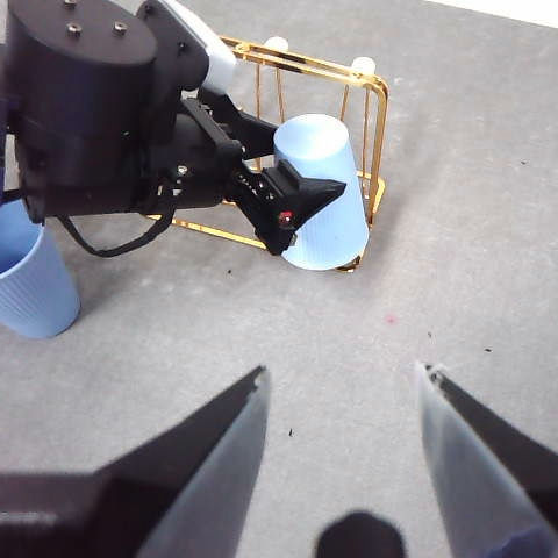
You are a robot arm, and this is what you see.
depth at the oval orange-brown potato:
Not visible
held cup position in the image:
x=330, y=233
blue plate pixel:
Blue plate not found
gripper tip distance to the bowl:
No bowl visible
